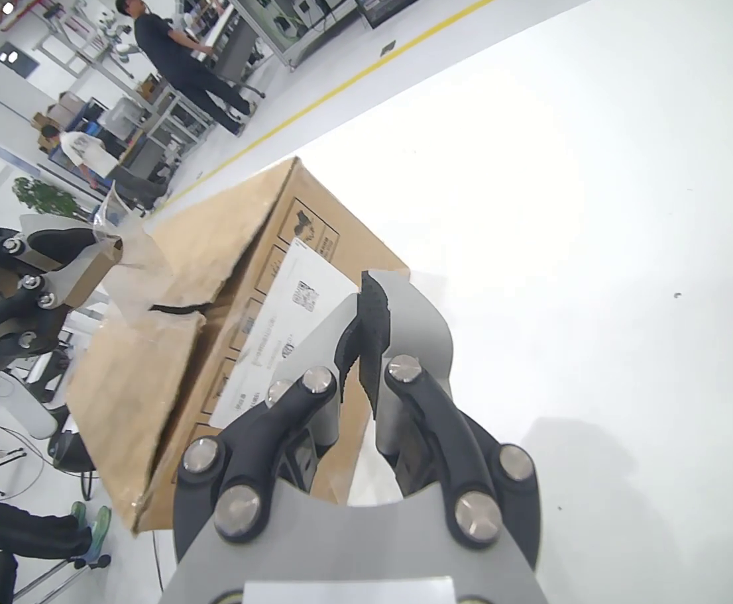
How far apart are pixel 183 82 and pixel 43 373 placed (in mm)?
3608

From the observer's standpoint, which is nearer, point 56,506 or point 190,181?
point 56,506

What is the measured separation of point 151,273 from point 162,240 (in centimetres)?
14.6

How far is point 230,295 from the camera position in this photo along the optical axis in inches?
7.56

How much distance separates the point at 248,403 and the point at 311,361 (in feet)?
0.411

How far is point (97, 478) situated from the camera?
75.96 inches

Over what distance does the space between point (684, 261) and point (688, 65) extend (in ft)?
0.625

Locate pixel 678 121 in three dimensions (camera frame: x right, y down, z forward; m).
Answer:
(0.243, -0.140, 0.222)

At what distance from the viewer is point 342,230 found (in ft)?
0.808

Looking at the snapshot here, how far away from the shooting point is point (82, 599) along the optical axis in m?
1.495

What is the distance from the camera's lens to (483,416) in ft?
0.754

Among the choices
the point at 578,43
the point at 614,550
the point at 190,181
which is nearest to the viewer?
the point at 614,550

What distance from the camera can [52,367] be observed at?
3.532 m

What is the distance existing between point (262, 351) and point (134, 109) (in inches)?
245.93

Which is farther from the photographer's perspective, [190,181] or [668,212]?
[190,181]

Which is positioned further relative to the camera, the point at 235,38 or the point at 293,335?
the point at 235,38

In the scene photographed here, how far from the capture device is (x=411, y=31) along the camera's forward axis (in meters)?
2.011

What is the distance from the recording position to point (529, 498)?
0.211 ft

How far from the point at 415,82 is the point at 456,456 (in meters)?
2.069

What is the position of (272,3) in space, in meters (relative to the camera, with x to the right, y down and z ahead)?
(-0.901, -2.822, 2.785)

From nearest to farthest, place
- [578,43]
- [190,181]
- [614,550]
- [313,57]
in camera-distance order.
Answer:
[614,550] < [578,43] < [313,57] < [190,181]

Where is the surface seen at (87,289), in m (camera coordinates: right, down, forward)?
(-0.182, -0.008, 0.198)

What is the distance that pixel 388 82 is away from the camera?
1.884 m
